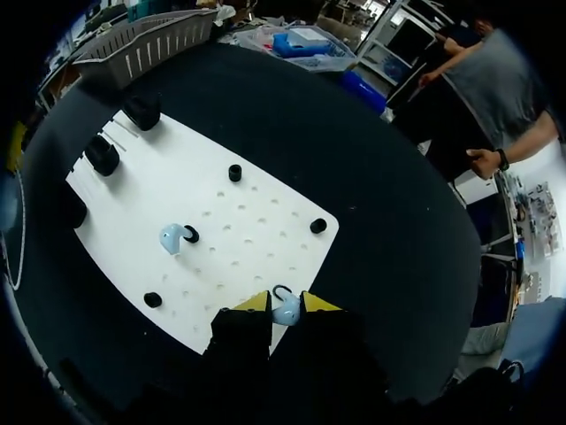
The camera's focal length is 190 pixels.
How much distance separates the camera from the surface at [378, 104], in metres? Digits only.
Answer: 0.879
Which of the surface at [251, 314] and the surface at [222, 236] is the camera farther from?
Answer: surface at [222, 236]
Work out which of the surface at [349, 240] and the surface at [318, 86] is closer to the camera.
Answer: surface at [349, 240]
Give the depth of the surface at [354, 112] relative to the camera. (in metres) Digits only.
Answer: 0.234
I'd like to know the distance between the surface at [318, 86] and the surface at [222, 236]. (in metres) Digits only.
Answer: 0.264
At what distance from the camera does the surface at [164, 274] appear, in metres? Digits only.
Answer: 0.116
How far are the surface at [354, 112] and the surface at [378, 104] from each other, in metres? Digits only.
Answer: 0.965
